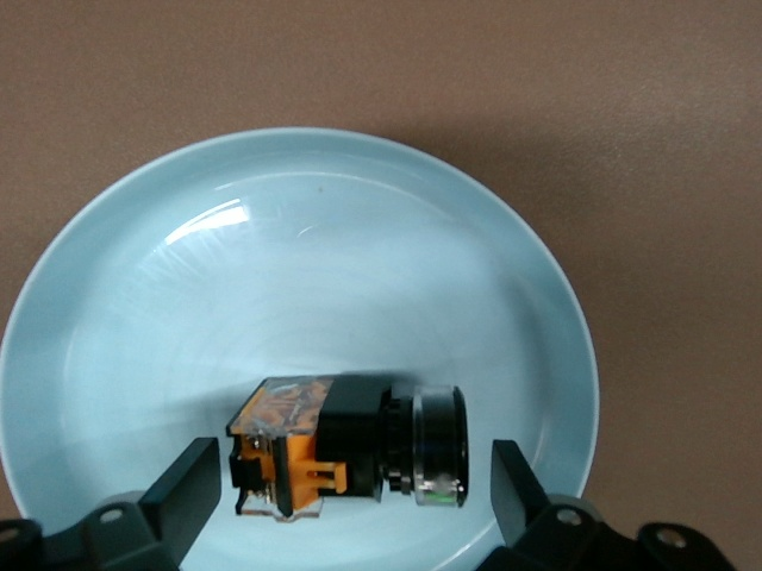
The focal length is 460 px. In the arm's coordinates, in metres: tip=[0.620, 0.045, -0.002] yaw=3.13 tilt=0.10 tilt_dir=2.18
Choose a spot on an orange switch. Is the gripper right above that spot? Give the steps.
Orange switch: at (347, 450)
Spot straight below the gripper: (355, 460)
Offset right in the picture ≈ -0.002 m
Offset up in the picture ≈ 0.026 m
Picture right, in the arm's axes = (cos(yaw), sin(yaw)) = (cos(3.13), sin(3.13)) = (-1.000, 0.012)
Picture up, in the arm's axes = (-sin(yaw), cos(yaw)) = (-0.012, -1.000)
Move = offset right * picture right + offset up * picture up = -0.002 * (-1.000, 0.012) + 0.026 * (-0.012, -1.000) = (0.002, -0.026) m
Goal = tip + move = (0.620, 0.045) + (0.002, -0.026) = (0.622, 0.019) m
Distance to move = sqrt(0.002^2 + (-0.026)^2) = 0.026 m
Lined up (within 0.02 m)? 0.026 >= 0.02, so no
